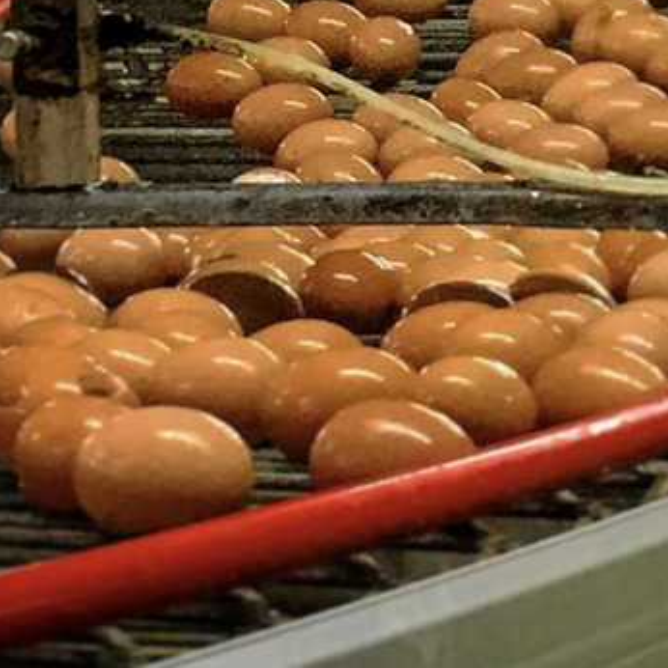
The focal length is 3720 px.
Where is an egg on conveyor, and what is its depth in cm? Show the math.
Location: (161, 470)
Endpoints: (74, 479), (251, 460)
Apparent span = sqrt((251 - 74)^2 + (479 - 460)^2) = 178 px
True span: about 6.3 cm
Distance from the camera = focal length * true span / apparent span = 3720 * 6.3 / 178 = 131.7 cm
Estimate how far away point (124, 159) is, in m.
1.241
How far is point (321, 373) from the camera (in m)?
1.420
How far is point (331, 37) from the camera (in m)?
1.121
